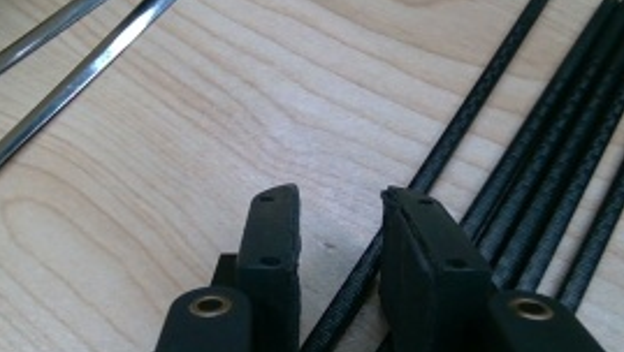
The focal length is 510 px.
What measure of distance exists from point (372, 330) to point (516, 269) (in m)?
0.034

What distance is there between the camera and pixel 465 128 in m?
0.131

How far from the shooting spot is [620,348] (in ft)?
0.339

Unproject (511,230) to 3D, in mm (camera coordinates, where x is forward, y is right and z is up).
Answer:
(115, 45, -13)

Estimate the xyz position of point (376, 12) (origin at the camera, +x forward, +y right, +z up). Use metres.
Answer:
(0.154, 0.019, 0.048)

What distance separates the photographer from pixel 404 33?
5.87 inches

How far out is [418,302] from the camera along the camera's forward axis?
0.246ft

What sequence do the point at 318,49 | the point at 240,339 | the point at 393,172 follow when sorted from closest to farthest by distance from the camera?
the point at 240,339, the point at 393,172, the point at 318,49

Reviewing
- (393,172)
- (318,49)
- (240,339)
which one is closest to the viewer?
(240,339)

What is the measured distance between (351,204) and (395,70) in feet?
0.144

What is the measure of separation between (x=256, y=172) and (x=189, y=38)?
51mm

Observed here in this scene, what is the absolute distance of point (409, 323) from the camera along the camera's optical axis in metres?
0.079

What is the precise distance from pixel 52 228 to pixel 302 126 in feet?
0.220

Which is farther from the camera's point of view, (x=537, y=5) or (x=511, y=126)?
(x=537, y=5)

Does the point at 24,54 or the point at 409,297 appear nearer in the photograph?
the point at 409,297

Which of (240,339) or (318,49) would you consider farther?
(318,49)

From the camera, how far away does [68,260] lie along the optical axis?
11.6 cm

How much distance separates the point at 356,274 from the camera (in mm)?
112

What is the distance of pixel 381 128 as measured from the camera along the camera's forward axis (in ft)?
0.435

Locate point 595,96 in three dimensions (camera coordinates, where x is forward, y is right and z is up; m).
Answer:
(0.132, 0.073, 0.020)

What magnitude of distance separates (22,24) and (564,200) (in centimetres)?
16.0

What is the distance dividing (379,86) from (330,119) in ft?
0.056

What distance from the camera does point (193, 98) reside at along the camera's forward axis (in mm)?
139
